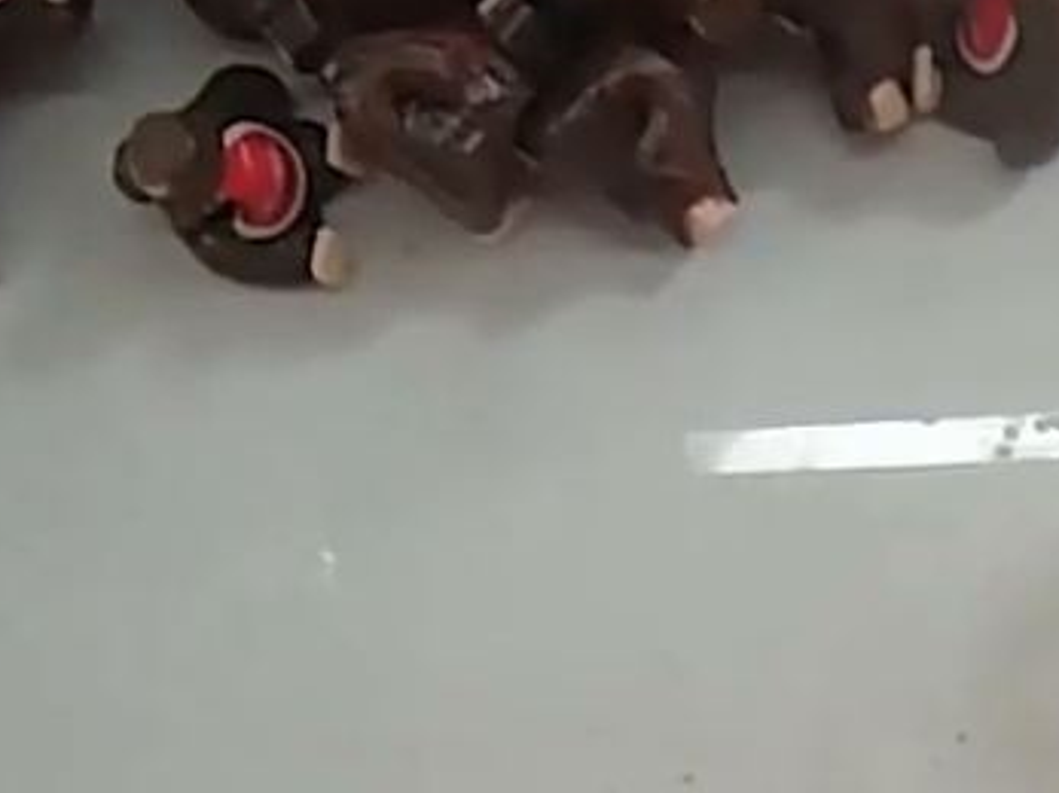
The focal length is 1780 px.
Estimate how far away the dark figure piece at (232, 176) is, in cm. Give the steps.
Endpoints: (113, 181), (350, 181)
Actual size: about 2.5 cm
Apparent size = 350 - 113 = 237 px
Distance from the camera = focal length * actual size / apparent size = 1780 * 2.5 / 237 = 18.8 cm
